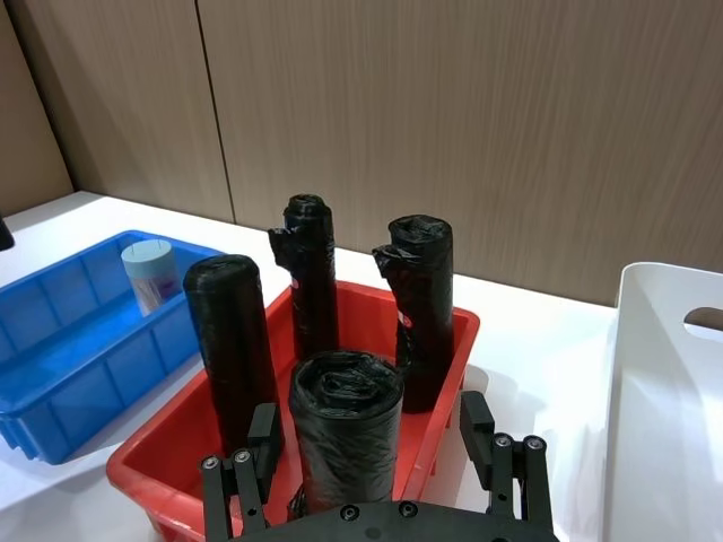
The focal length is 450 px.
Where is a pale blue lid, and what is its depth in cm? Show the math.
Pixel: (150, 274)
Edge pixels: (124, 263), (171, 255)
Size in the image = sqrt((171 - 124)^2 + (263 - 255)^2) = 48 px
True size ≈ 4.6 cm
Distance from the camera = focal length * true size / size in the image = 450 * 4.6 / 48 = 43.1 cm
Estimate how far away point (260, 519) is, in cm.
11.7
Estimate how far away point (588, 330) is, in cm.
47.0
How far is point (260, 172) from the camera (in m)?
0.641
